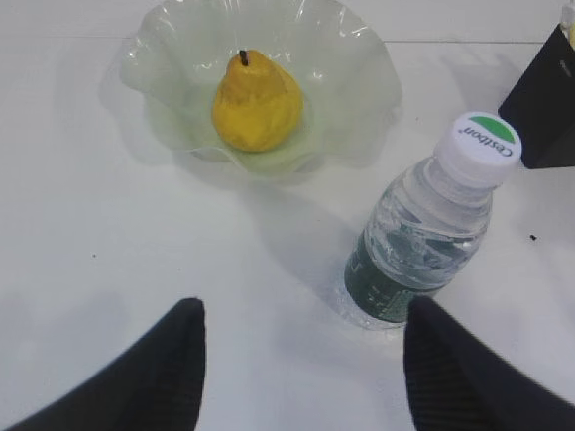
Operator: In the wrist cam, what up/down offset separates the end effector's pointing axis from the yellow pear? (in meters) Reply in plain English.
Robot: Seen from the wrist camera, the yellow pear sits off the gripper axis vertically, at 0.015 m up.
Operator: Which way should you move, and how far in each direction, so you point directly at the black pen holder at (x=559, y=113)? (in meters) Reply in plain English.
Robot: Lining the jaws up with the black pen holder requires a translation of 0.207 m right and 0.001 m up.
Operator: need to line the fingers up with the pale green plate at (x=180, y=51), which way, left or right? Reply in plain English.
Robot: Measured against the claw, the pale green plate lies left.
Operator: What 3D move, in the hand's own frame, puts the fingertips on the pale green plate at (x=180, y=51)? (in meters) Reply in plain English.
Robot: The fingertips will meet the pale green plate at (x=180, y=51) after a gripper-frame move of 0.105 m left, 0.047 m up and 0.342 m forward.
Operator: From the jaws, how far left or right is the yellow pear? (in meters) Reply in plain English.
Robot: Seen from the wrist camera, the yellow pear is offset from the fingertips by 0.033 m left.
